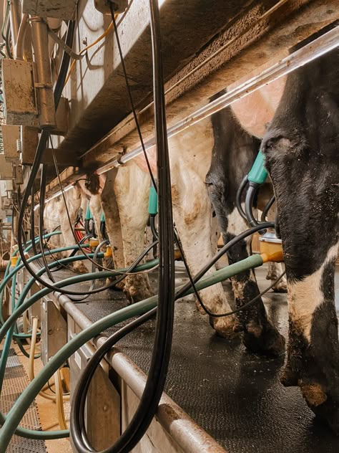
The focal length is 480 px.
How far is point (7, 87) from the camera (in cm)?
173.7
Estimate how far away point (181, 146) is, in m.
2.029
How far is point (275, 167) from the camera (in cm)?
125.6
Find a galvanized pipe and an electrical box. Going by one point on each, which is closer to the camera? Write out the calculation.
Galvanized pipe: pixel (43, 72), depth: about 175.1 cm
Electrical box: pixel (28, 144), depth: about 217.3 cm
Comparison: 175.1 < 217.3
Closer: galvanized pipe
